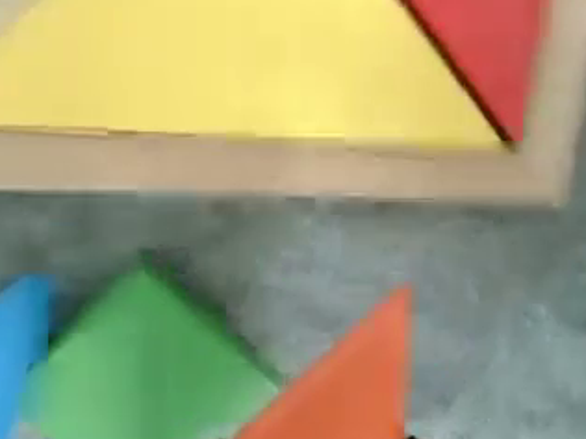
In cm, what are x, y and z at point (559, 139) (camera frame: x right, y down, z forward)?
(4.8, -1.4, 15.1)

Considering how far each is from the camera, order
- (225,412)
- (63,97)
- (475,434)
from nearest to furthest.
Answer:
(63,97), (225,412), (475,434)

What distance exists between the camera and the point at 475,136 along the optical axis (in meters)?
0.150

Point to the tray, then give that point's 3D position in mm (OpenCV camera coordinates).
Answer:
[214, 165], at (-13, -9, 146)

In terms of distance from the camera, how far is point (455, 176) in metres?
0.151

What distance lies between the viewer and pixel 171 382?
16.3 centimetres

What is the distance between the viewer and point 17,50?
0.451 ft

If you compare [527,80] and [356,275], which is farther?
[356,275]

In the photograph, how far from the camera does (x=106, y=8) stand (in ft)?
0.455

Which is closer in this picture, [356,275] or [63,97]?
[63,97]

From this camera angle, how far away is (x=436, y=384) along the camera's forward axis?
182 millimetres

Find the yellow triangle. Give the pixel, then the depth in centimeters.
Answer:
(214, 26), 14.0 centimeters

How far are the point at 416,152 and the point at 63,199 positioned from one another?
0.207ft

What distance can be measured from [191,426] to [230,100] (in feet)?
0.217

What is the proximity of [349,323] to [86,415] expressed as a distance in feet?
0.181

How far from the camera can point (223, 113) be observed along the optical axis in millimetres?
143

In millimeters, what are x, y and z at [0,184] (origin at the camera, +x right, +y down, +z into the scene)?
(-48, -6, 144)

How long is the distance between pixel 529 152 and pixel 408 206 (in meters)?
0.025

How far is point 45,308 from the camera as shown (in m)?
0.155
